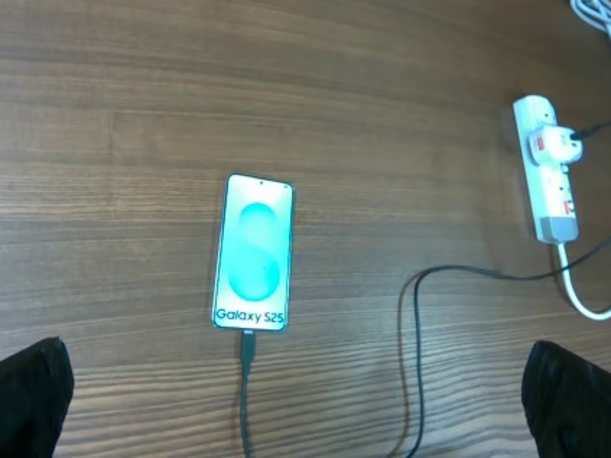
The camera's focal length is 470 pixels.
How long is the phone physically? [centimetres] Answer in JSON.
=> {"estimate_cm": 14}
For my lab report, what is the width of the phone? [centimetres] Answer in JSON.
=> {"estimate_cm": 7}
What distance separates the white adapter @ <552, 149> from the phone @ <256, 226>? [centimetres] Answer in JSON.
=> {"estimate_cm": 40}
Which one is closer up, the white adapter @ <552, 149> or the phone? Answer in JSON.
=> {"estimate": "phone"}
